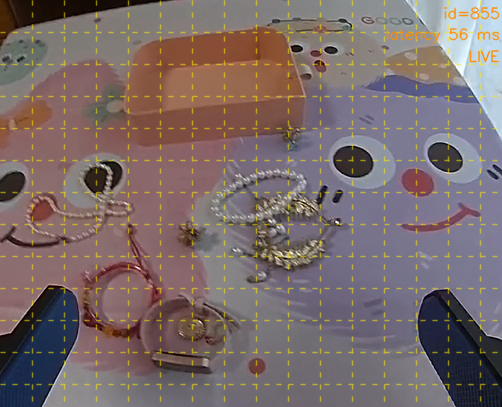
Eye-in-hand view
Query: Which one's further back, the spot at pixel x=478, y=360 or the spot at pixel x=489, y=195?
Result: spot at pixel x=489, y=195
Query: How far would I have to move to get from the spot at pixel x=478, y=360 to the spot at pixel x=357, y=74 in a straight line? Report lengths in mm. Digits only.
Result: 412
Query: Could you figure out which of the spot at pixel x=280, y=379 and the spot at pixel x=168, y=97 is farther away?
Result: spot at pixel x=168, y=97
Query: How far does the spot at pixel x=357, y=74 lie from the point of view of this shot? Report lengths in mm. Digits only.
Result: 439
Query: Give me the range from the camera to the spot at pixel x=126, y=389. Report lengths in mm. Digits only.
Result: 287
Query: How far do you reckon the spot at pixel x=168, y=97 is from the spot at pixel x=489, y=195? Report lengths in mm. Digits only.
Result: 347
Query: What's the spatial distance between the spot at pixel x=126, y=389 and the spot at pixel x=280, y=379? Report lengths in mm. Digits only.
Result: 117
